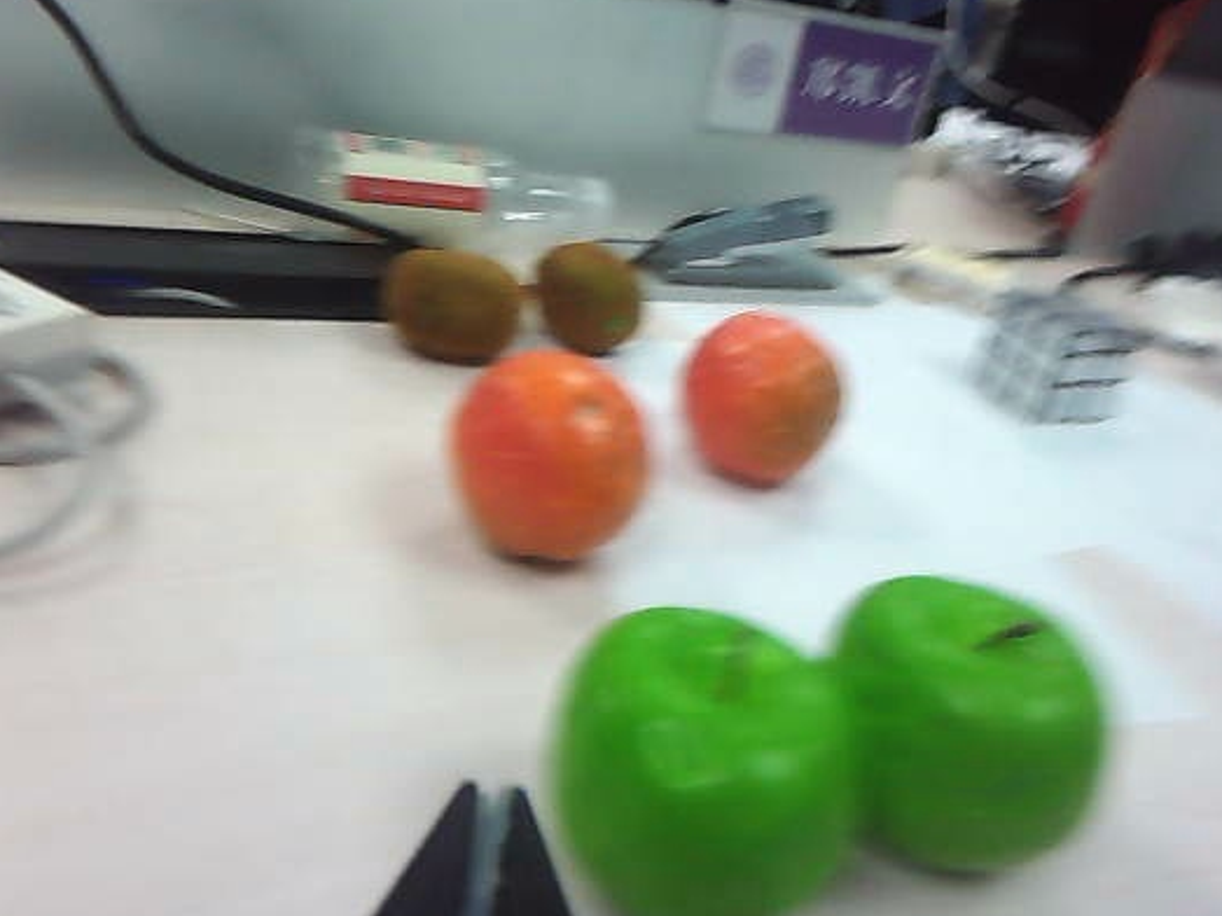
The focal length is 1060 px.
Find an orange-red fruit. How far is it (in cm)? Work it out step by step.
Position in the image: (758, 382)
Opposite edges: (702, 454), (817, 338)
Size in pixels = sqrt((817 - 702)^2 + (454 - 338)^2) = 163 px
Physical size ≈ 7.1 cm
Distance = focal length * physical size / size in pixels = 1060 * 7.1 / 163 = 46.2 cm
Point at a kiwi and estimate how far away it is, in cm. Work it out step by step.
Position in the image: (452, 304)
Opposite edges: (384, 296), (516, 315)
Size in pixels = sqrt((516 - 384)^2 + (315 - 296)^2) = 133 px
Physical size ≈ 6.5 cm
Distance = focal length * physical size / size in pixels = 1060 * 6.5 / 133 = 51.8 cm
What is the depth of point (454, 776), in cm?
30.3
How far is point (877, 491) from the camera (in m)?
0.497
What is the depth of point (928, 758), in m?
0.272
